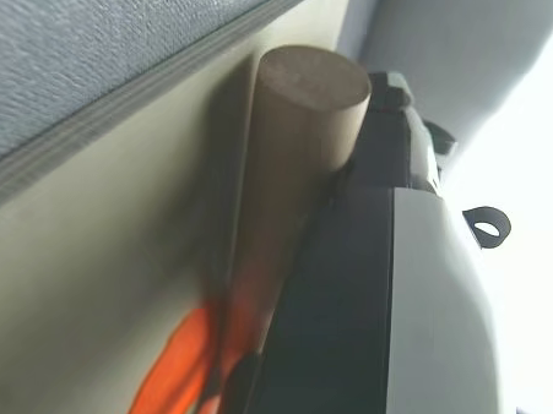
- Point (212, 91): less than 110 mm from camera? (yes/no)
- yes
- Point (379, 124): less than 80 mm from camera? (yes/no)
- no
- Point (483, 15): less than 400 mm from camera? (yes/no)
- yes
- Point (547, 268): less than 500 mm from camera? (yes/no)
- yes
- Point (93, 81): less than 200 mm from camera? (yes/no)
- yes
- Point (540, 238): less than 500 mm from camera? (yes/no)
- yes
